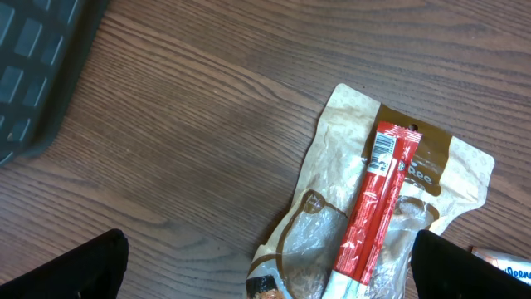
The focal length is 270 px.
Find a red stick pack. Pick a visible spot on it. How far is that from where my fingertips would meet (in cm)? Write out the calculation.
Where the fingertips would meet: at (263, 245), depth ≈ 9.5 cm
Red stick pack: at (397, 140), depth ≈ 21.2 cm
Forward = object depth - fingertip depth = 21.2 - 9.5 = 11.7 cm
Right of the fingertips ≈ 10.4 cm
Down from the fingertips ≈ -4.1 cm
Distance = sqrt(forward^2 + right^2 + down^2) = sqrt(11.7^2 + 10.4^2 + (-4.1)^2) = 16.2 cm
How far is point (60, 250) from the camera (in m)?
0.267
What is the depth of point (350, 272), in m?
0.208
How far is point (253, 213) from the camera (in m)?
0.254
